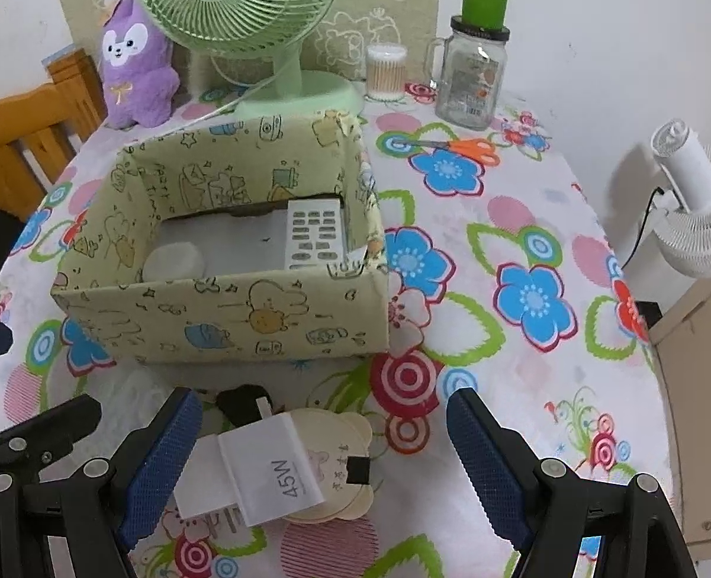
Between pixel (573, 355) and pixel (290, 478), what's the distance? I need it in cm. Best guess: 22.7 centimeters.
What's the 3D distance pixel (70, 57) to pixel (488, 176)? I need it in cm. approx 64.1 centimeters
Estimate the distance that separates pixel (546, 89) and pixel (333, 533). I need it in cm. It's about 66.8 centimeters.
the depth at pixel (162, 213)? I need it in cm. Looks like 29.3 centimeters.
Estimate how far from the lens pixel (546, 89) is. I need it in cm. Maybe 49.1 centimeters.
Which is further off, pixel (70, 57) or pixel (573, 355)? Pixel (70, 57) is deeper.
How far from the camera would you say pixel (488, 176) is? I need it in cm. That's 36.7 centimeters.
